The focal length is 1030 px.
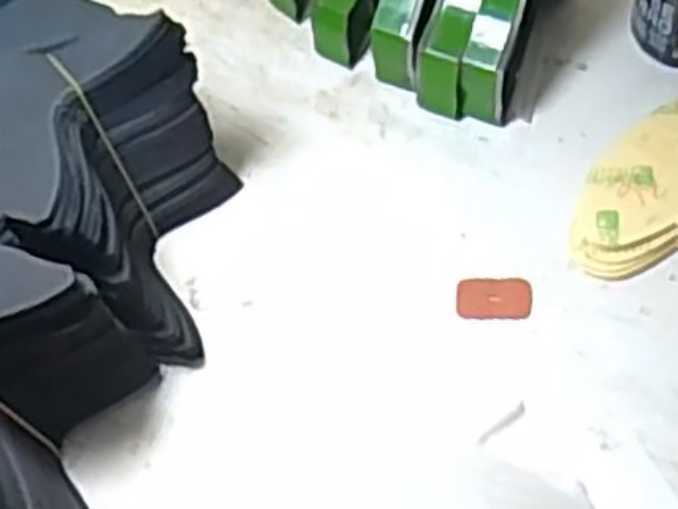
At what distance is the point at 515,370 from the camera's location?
649mm

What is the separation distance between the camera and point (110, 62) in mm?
609

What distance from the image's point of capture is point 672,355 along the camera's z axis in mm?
644

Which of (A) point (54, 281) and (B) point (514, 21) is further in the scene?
(B) point (514, 21)

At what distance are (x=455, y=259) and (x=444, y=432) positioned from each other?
127 mm

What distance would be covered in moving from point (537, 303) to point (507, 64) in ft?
0.567

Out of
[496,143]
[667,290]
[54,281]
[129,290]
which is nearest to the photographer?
[54,281]

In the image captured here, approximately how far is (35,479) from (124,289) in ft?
0.379

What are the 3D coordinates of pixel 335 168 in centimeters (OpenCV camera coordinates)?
(-0.1, -6.0, 75.3)

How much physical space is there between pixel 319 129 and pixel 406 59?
0.081 metres

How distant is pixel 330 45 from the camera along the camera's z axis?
2.575 ft

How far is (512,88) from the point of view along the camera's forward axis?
29.49 inches

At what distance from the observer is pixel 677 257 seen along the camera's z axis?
683 mm

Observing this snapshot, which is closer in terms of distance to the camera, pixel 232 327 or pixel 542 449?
pixel 542 449

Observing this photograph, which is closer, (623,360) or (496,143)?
(623,360)

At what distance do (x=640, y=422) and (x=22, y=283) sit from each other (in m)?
0.365

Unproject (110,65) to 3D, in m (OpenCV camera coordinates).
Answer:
(-0.126, -0.104, 0.609)

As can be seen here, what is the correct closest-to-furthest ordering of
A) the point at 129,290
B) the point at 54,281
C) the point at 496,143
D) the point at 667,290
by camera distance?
1. the point at 54,281
2. the point at 129,290
3. the point at 667,290
4. the point at 496,143

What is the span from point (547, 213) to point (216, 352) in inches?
9.59

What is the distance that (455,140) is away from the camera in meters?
0.751

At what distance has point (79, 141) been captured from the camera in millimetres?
608

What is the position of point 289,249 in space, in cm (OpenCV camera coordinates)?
(-3.3, -0.2, 72.3)

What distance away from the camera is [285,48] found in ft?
2.709
